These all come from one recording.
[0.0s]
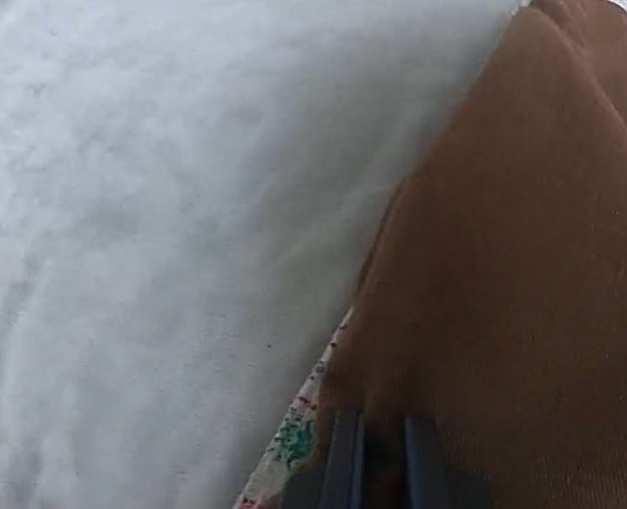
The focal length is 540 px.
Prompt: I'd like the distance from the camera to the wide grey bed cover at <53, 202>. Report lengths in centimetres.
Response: 20.3 cm.

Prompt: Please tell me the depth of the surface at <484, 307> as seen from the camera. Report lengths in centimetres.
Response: 13.8 cm.

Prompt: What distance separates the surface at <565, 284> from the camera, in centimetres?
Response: 13.5 cm.

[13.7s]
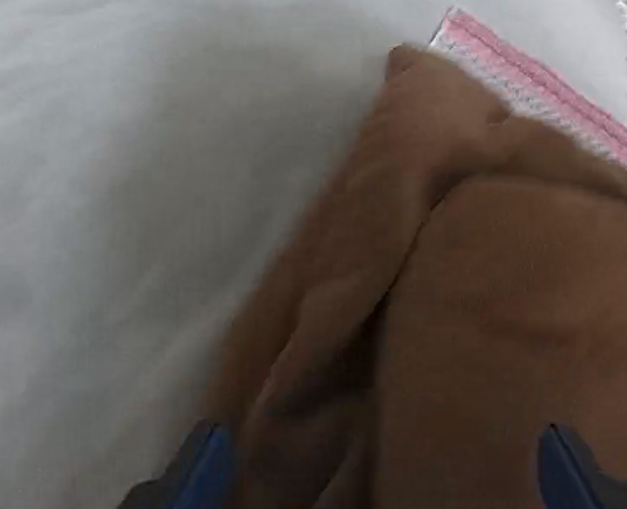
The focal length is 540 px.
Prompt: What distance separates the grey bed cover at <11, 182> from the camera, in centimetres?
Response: 20.3 cm.

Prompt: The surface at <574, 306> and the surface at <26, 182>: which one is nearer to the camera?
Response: The surface at <574, 306>.

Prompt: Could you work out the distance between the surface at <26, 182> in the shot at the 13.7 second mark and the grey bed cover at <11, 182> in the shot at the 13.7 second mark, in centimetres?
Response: 0.7 cm.

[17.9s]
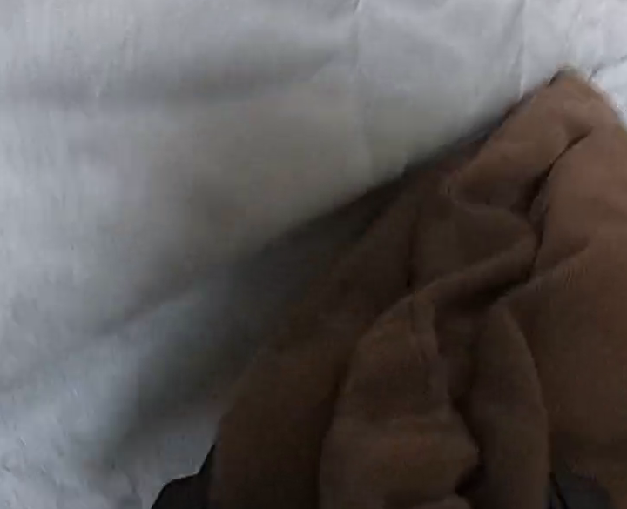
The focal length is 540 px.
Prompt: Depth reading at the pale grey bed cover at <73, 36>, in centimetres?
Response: 9.5 cm.

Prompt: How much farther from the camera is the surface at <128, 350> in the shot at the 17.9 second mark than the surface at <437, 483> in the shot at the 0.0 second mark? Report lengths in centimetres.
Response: 5.6 cm.

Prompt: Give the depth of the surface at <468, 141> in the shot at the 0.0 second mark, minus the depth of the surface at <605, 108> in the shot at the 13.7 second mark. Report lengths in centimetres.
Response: -30.6 cm.

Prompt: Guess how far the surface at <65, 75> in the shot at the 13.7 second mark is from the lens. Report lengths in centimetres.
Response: 24.0 cm.

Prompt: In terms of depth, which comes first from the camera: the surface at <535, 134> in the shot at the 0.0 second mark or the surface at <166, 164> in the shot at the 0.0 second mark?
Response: The surface at <535, 134> in the shot at the 0.0 second mark.

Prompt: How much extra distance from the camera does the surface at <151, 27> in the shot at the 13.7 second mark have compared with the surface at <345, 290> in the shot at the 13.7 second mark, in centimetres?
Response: 12.1 cm.

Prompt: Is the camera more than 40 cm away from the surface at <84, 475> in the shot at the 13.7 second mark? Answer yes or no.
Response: No.

